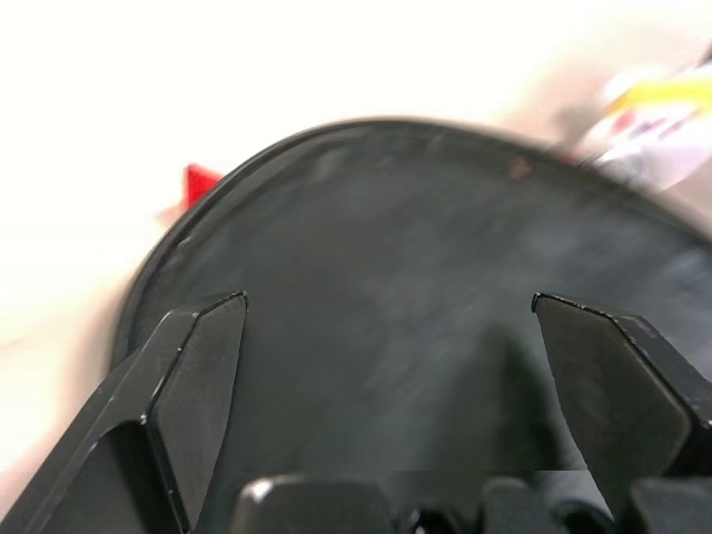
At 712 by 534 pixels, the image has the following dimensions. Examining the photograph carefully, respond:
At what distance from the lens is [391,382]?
104 millimetres

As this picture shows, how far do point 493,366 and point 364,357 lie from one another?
0.107 feet

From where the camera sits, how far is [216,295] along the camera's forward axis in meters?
0.090

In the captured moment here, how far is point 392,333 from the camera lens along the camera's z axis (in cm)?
11.3

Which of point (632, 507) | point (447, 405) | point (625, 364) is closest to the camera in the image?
point (632, 507)

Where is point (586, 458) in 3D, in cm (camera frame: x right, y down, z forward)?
(3.9, 3.2, 7.3)

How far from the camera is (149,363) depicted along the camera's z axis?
6.5cm

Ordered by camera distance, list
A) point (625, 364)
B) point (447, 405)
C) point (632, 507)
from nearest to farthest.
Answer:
point (632, 507)
point (625, 364)
point (447, 405)

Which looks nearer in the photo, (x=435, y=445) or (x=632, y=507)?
(x=632, y=507)

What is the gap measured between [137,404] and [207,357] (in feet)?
0.059

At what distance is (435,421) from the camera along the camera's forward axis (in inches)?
3.90

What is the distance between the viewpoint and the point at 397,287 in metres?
0.124

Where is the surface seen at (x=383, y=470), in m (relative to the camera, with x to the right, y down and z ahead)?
(0.005, 0.040, 0.085)

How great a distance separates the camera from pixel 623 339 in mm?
73

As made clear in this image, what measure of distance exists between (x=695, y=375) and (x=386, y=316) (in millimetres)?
68

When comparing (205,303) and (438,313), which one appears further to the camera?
(438,313)

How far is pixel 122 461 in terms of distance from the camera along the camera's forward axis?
0.057 meters

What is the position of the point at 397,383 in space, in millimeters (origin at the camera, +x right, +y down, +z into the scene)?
(10, 28, 104)

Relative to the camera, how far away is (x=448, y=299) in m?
0.123

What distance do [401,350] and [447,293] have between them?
0.082ft

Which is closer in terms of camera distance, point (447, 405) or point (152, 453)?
point (152, 453)

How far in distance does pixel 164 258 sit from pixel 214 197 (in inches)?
0.93

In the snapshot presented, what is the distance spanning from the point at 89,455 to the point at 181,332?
2.3 cm
